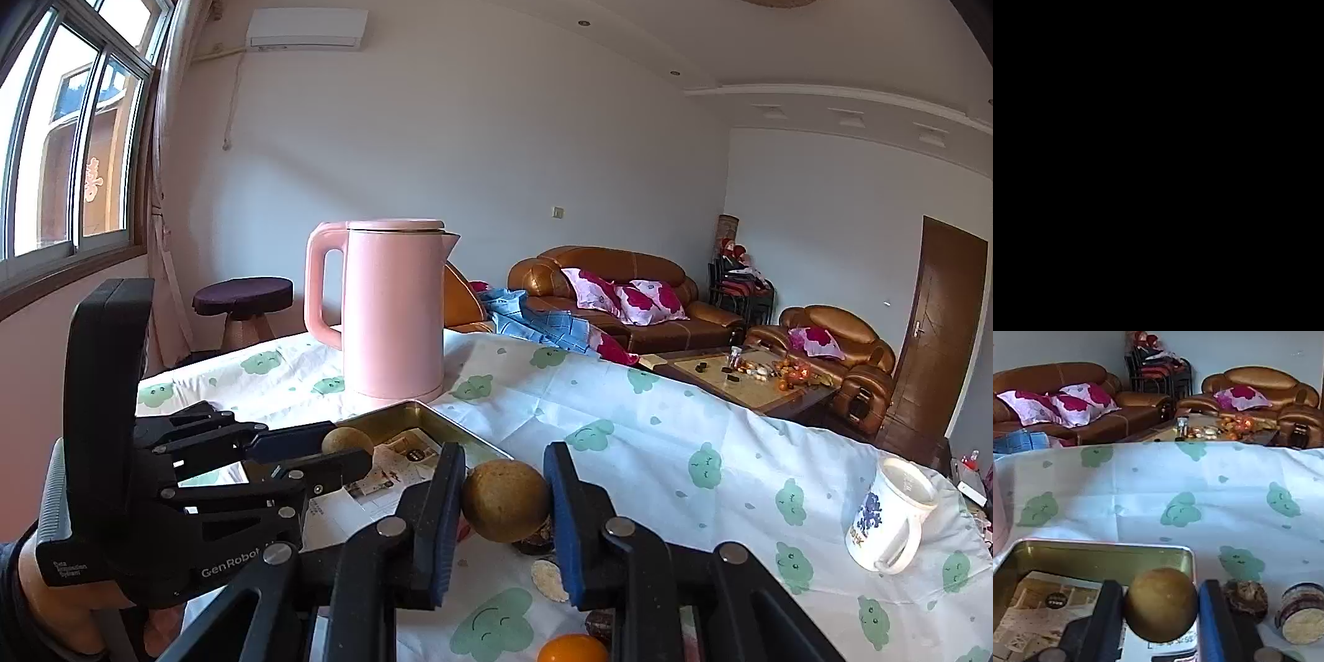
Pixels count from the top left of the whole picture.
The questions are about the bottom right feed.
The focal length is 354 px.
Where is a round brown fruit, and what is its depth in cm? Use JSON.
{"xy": [1161, 605], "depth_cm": 10.9}
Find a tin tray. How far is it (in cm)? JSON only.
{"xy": [1107, 555], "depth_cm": 28.3}
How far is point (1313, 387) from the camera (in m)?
3.904
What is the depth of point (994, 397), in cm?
231.3
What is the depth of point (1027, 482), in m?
0.435
